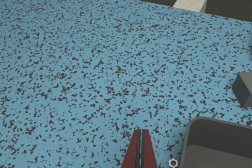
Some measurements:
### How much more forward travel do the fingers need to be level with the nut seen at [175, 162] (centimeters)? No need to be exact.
6 centimeters

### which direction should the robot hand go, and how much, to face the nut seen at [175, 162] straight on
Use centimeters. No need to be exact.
4 centimeters to the right; 9 centimeters down

